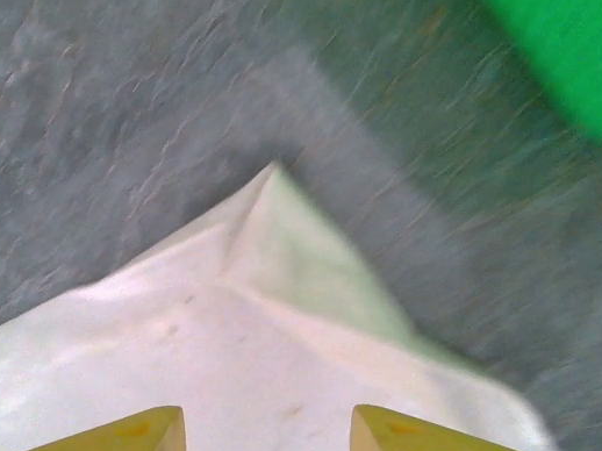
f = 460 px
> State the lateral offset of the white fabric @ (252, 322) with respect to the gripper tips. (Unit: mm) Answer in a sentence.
The lateral move that lines the hand up with the white fabric is 6mm to the left.
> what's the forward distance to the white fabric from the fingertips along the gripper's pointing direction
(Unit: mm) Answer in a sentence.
The approach depth from the fingertips to the white fabric is about 76mm.
